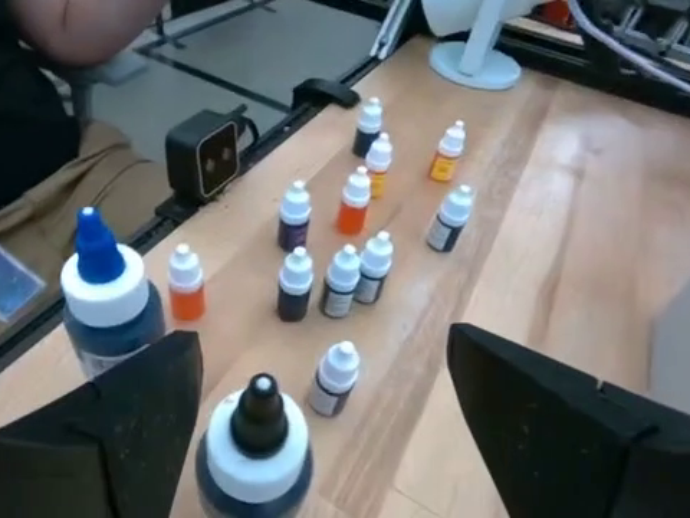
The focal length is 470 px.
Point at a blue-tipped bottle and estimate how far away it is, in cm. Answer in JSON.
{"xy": [112, 314], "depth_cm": 15.5}
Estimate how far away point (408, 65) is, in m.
0.53
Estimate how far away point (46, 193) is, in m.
0.59
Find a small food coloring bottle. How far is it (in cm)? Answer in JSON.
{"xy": [355, 194], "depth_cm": 30.1}
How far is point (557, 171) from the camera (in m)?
0.41
